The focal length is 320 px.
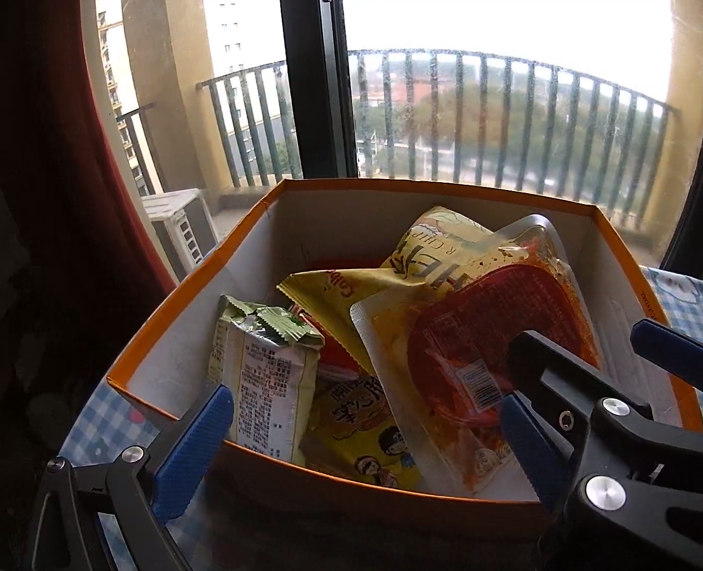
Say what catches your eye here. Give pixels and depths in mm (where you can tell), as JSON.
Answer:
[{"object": "green packet", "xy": [264, 377], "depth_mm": 196}, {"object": "orange box", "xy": [639, 309]}]

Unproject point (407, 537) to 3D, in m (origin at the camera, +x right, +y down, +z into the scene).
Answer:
(0.035, 0.169, 0.164)

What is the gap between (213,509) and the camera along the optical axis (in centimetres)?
18.4

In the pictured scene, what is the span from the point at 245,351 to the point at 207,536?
15.1cm

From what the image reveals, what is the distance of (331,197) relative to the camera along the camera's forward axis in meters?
0.314

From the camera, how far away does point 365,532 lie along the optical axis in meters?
0.170

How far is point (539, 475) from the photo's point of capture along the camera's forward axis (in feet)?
0.219

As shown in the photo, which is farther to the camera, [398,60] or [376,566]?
[398,60]

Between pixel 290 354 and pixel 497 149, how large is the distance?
50.8 cm

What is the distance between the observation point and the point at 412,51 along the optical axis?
0.421m

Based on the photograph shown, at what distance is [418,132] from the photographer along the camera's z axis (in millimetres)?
519

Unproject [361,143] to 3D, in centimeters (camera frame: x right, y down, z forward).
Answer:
(1.7, -26.7, 56.0)

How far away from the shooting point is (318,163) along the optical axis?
1.732ft

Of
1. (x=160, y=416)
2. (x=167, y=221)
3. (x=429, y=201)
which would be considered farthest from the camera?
(x=167, y=221)

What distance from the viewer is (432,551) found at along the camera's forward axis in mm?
154

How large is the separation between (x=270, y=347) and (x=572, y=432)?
17.2 centimetres

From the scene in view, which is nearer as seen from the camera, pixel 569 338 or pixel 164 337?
pixel 569 338

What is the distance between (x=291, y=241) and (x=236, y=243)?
3.44 inches
